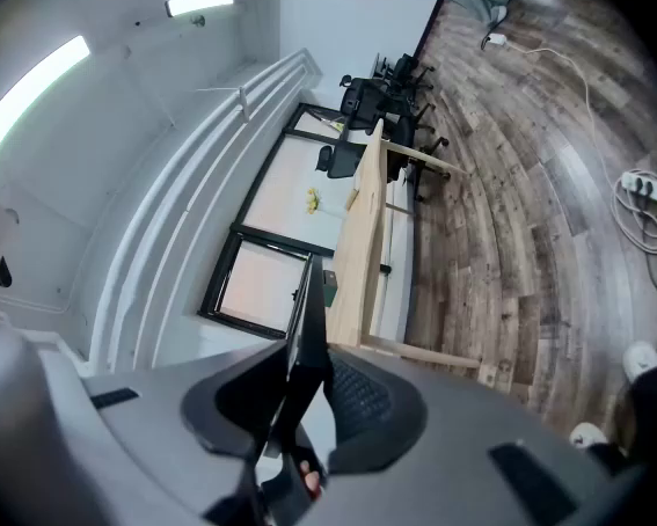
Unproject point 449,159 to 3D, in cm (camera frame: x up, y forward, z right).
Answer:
(89.1, 126.2, 106.7)

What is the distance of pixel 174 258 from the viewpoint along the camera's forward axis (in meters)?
1.073

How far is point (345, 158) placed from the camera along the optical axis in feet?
5.659

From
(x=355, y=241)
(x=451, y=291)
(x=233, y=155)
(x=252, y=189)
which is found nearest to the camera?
(x=355, y=241)

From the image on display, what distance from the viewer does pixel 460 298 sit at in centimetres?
95.4

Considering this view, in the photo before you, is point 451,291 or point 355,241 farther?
point 451,291

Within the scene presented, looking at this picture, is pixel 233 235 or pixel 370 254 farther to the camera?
pixel 233 235

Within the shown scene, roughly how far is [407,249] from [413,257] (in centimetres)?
9.5

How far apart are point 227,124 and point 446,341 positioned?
245.6 cm

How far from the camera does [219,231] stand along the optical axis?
4.680ft

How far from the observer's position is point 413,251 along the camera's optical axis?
1610mm

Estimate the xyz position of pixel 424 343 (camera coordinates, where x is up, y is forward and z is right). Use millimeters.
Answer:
(-577, 1142, 699)

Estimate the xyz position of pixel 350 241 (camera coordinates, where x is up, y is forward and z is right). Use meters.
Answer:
(0.120, 0.979, 0.124)

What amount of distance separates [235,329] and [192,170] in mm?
1368

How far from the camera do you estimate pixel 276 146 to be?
2.054 m

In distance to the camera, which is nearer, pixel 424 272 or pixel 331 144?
pixel 424 272

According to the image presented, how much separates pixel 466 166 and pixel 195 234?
225.0cm

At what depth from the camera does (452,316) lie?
97.6 centimetres

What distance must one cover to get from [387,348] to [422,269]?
3.281 feet

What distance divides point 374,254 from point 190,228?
143.1cm

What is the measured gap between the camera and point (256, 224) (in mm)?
1722

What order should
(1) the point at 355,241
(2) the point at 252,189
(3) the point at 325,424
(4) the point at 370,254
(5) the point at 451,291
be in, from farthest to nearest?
1. (2) the point at 252,189
2. (3) the point at 325,424
3. (5) the point at 451,291
4. (1) the point at 355,241
5. (4) the point at 370,254

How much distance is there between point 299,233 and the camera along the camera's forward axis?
5.819ft
